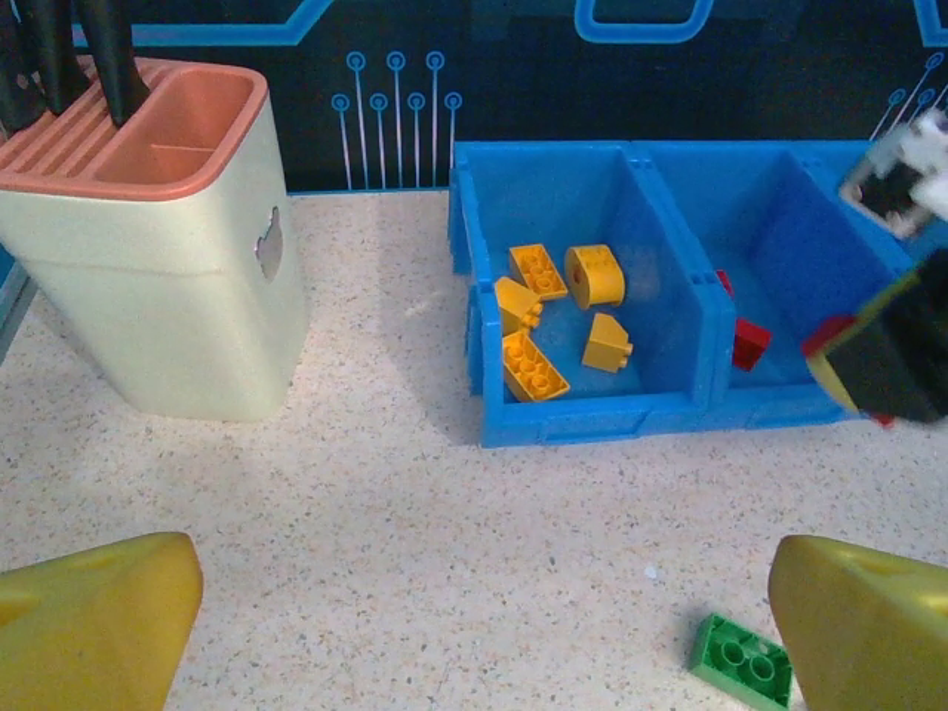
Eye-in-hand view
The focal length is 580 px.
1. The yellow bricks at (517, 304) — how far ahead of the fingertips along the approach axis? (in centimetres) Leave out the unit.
36.7
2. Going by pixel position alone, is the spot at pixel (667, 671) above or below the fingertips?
below
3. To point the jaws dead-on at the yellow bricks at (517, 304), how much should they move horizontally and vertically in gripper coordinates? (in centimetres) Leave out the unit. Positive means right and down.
[+2.7, +10.3]
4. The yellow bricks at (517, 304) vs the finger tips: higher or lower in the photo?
higher
